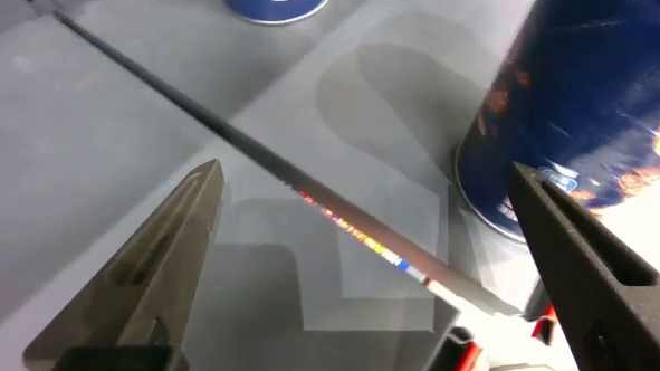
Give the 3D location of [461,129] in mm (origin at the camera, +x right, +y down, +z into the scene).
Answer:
(65, -28, 182)

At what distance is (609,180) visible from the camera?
109mm

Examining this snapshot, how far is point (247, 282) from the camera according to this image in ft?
0.481

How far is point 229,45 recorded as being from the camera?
21.2cm

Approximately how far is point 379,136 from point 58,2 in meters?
0.208

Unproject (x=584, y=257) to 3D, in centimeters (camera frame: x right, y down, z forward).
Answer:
(6.1, 1.7, 8.6)

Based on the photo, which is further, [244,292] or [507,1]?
[507,1]

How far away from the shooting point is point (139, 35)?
0.216 metres

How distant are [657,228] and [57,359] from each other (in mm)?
219

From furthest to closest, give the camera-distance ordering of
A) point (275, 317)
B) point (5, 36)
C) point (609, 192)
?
point (5, 36) → point (275, 317) → point (609, 192)

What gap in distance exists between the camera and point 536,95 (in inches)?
4.18

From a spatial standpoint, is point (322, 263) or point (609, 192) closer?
point (609, 192)

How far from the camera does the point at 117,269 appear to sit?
8.1 centimetres

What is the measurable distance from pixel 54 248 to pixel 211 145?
77 mm

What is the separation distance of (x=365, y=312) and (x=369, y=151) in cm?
7.4

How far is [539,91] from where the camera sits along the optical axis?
0.342ft

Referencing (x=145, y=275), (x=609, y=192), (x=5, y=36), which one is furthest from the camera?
(x=5, y=36)

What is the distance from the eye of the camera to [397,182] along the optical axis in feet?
0.548

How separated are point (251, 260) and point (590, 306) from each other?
0.375 ft

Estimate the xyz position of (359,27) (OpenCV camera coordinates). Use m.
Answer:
(0.017, -0.093, 0.218)

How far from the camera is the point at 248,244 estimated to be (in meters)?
0.154

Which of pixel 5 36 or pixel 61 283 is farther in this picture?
pixel 5 36

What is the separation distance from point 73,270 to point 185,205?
84 mm
